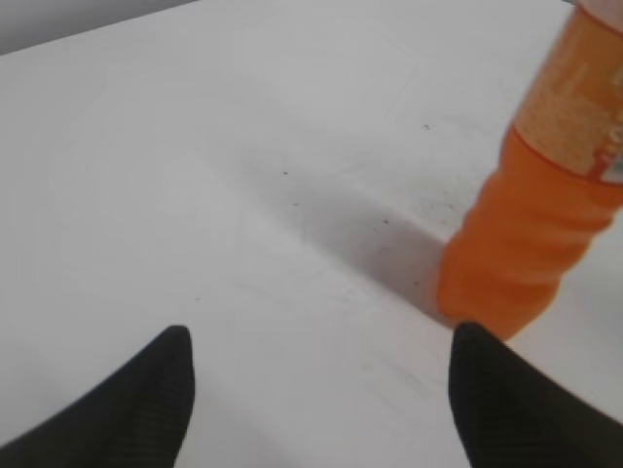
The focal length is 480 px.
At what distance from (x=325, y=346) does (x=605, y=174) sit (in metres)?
0.14

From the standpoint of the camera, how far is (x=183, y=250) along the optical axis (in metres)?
0.27

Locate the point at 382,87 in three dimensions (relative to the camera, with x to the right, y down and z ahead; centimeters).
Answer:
(6.2, -11.5, 42.1)

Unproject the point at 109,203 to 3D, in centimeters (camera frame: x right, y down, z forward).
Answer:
(-12.1, -0.9, 28.9)

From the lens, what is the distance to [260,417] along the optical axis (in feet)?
0.69

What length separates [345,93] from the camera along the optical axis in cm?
40.8

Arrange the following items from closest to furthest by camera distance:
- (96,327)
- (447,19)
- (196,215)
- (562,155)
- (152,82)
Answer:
(562,155), (96,327), (196,215), (152,82), (447,19)

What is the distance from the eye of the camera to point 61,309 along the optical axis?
0.24 metres

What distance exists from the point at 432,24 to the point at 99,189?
399 mm

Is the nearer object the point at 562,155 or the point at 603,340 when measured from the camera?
the point at 562,155

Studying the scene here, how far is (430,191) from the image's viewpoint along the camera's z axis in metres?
0.33

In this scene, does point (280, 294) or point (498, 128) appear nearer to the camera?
point (280, 294)

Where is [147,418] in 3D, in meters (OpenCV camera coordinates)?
(-0.031, 0.038, 0.092)

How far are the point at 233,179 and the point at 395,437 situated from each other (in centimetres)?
18.2

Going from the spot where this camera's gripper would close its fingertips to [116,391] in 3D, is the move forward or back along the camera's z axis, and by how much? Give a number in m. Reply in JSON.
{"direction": "back", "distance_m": 0.032}

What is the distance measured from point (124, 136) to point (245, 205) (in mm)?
106

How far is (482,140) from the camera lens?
0.38m

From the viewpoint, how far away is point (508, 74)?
0.46 m

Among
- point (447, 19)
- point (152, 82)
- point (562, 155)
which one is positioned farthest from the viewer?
point (447, 19)

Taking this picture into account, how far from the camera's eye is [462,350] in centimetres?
11.0

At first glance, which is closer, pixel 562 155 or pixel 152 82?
pixel 562 155

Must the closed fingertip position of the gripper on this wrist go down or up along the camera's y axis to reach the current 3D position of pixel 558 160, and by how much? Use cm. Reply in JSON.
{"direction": "up", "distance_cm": 5.8}

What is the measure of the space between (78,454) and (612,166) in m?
0.19

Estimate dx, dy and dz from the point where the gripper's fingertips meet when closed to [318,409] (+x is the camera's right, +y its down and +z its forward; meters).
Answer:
(0.001, 0.050, 0.095)

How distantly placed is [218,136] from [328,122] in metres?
0.09

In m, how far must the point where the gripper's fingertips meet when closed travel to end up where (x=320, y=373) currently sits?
0.11

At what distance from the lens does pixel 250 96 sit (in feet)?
1.27
